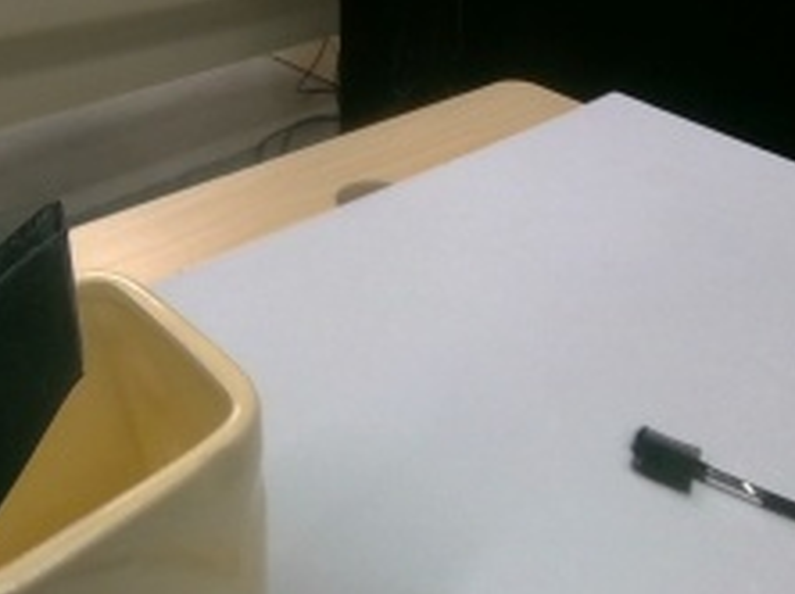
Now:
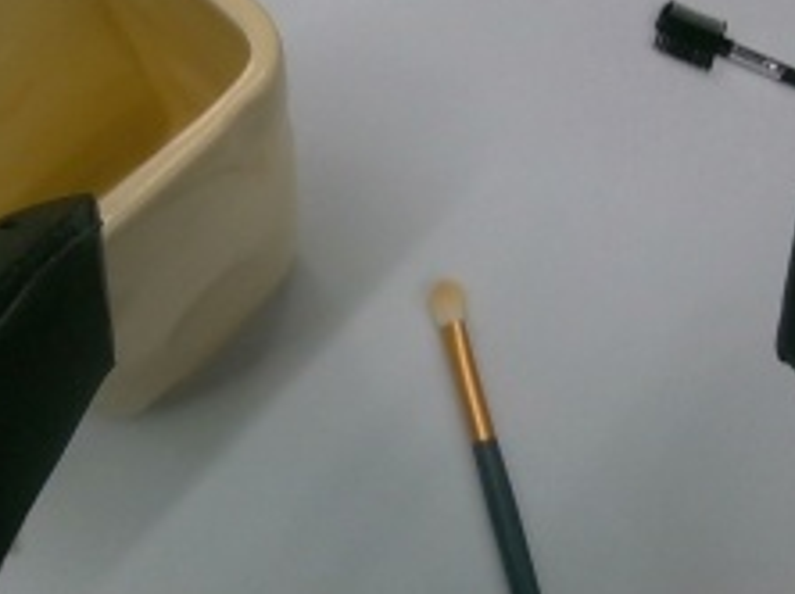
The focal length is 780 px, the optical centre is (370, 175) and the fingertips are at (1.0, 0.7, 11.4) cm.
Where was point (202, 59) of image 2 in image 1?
[191, 427]
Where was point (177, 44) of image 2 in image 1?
[173, 419]
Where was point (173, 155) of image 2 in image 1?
[144, 494]
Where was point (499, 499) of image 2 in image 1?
out of view
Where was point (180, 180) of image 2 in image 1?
[142, 524]
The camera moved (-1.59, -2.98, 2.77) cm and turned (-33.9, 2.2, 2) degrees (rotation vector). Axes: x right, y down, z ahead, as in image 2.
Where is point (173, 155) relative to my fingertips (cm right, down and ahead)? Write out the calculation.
Same point in image 1: (144, 494)
Lens distortion: small
With the camera's turn undone = (144, 494) rotated by (33.9, -2.2, -2) degrees = (127, 23)
Parallax in y = 23 - 155 = -132 px
Pixels from centre = 23 - 175 = -152 px
Depth = (focal length * move down - pixels from centre * move ahead) / parallax = (780 * (-2.98) - (-152) * 2.77) / (-132) = (-2324.4 - (-421.04)) / (-132) = -1903.36 / (-132) = 14.4 cm
Right of the camera = (x - centre x) * depth / focal length = (173 - 370) * 14.4 / 780 = -3.6 cm
Down from the camera = (y - centre y) * depth / focal length = (155 - 175) * 14.4 / 780 = -0.4 cm
From the fingertips = (right, down, depth) - fingertips = (-3.6, -0.4, 14.4) - (1.0, 0.7, 11.4) = (-4.6, -1.1, 3.0) cm
Between the fingers? no
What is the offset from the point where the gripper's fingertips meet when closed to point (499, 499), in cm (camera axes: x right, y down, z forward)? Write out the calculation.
Same point in image 1: out of view, so can't triangulate
Depth ~ 21.5 cm
Right of the camera = (x - centre x) * depth / focal length = (499 - 370) * 21.5 / 780 = 3.6 cm
Down from the camera = (y - centre y) * depth / focal length = (499 - 175) * 21.5 / 780 = 8.9 cm
From the fingertips = (right, down, depth) - fingertips = (3.6, 8.9, 21.5) - (1.0, 0.7, 11.4) = (2.6, 8.2, 10.1) cm
Between the fingers? no
